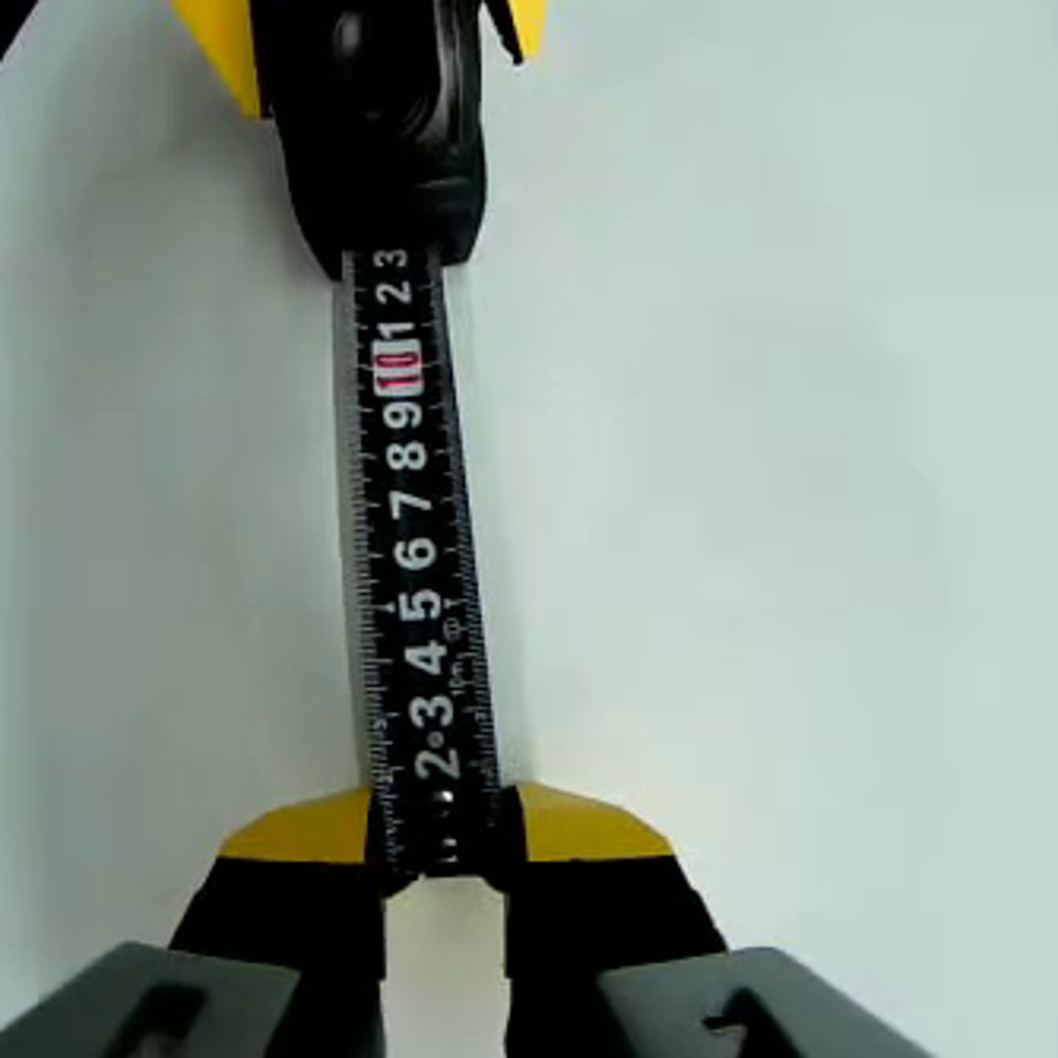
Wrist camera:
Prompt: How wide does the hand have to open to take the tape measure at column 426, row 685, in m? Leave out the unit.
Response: 0.022

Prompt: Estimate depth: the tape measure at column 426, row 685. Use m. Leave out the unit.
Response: 0.112

